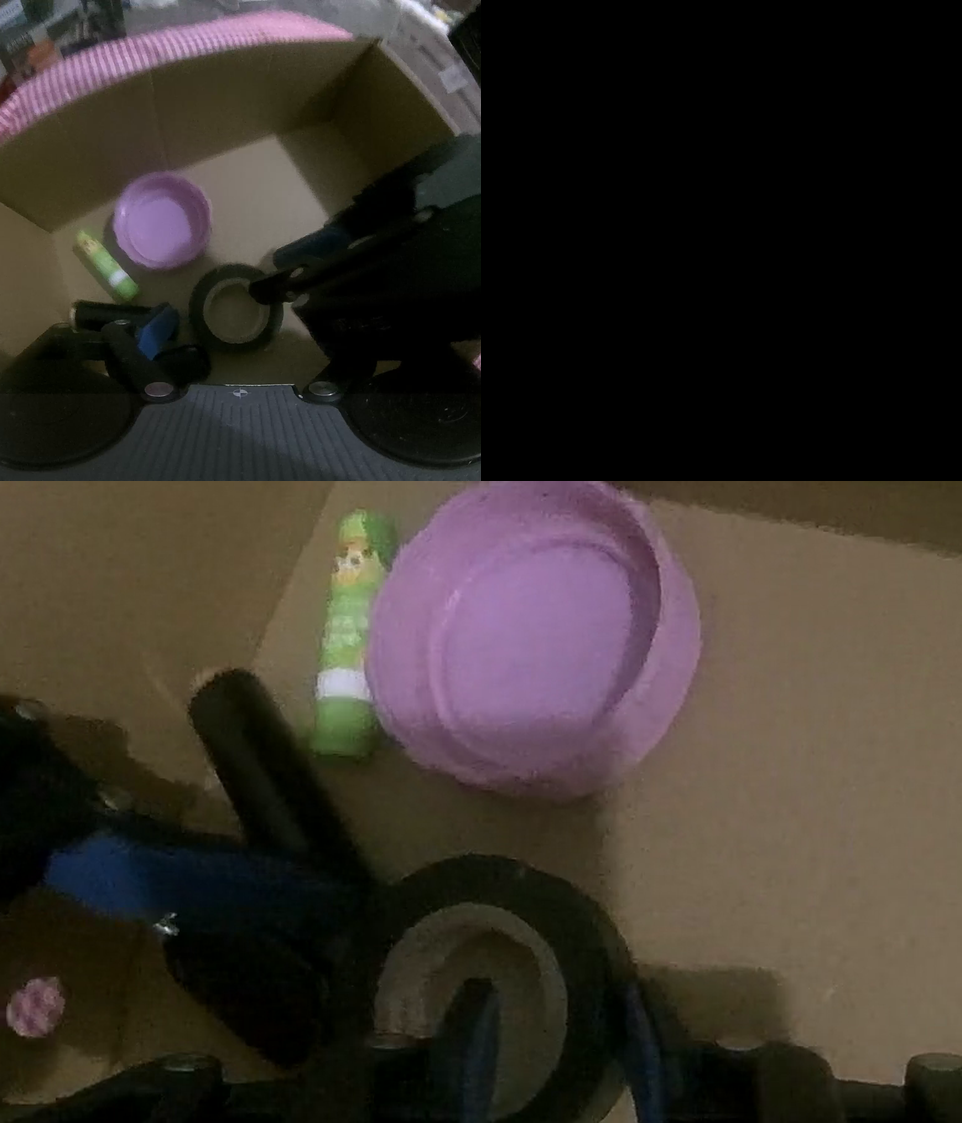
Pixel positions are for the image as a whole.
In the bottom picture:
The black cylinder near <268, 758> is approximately 0.022 meters in width.
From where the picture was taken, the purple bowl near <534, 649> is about 0.195 meters away.
